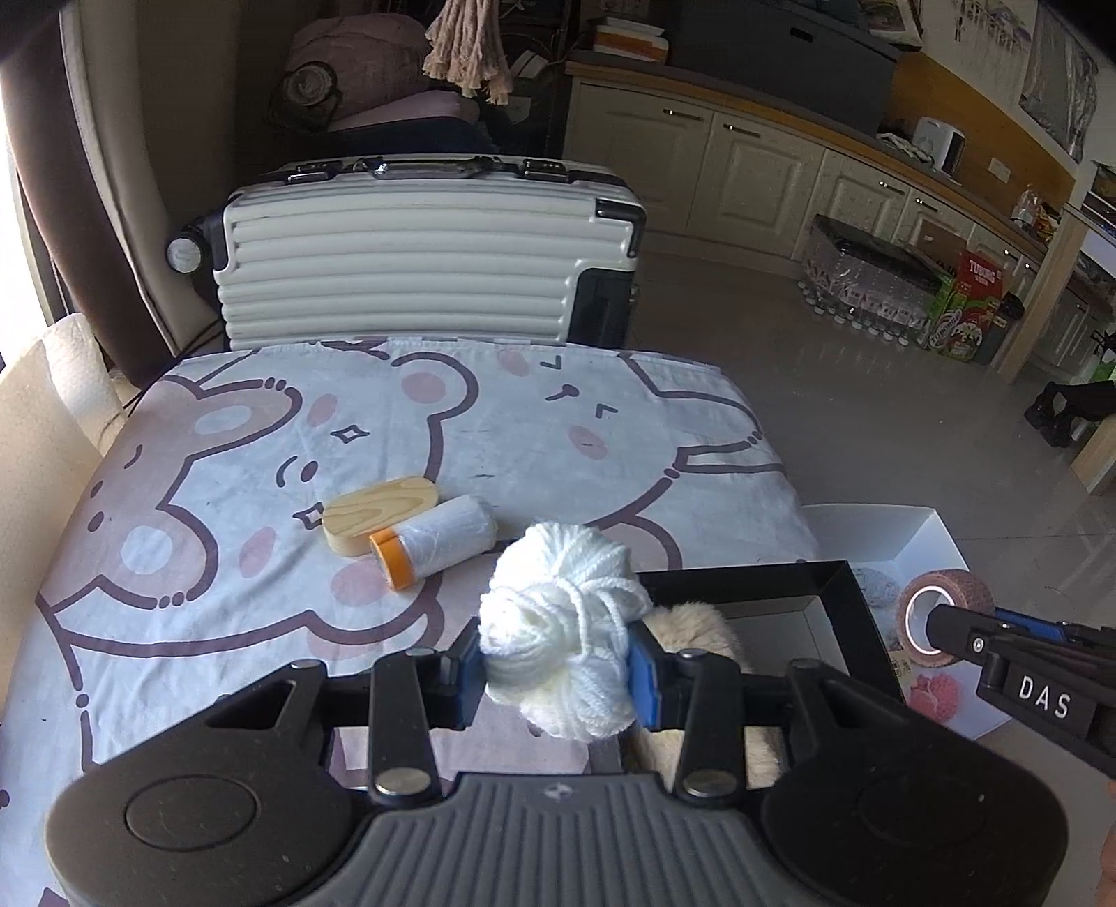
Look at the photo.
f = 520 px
Taking depth into account, the bear-print bedspread at (195, 574) and the bandage roll at (455, 530) are 22 cm apart.
Based on the photo, the length of the bandage roll at (455, 530) is estimated at 8 cm.
The breadth of the bandage roll at (455, 530) is about 4 cm.
Depth comparison of the bear-print bedspread and the white yarn ball: the farther is the bear-print bedspread.
In this image, the depth of the bandage roll at (455, 530) is roughly 35 cm.
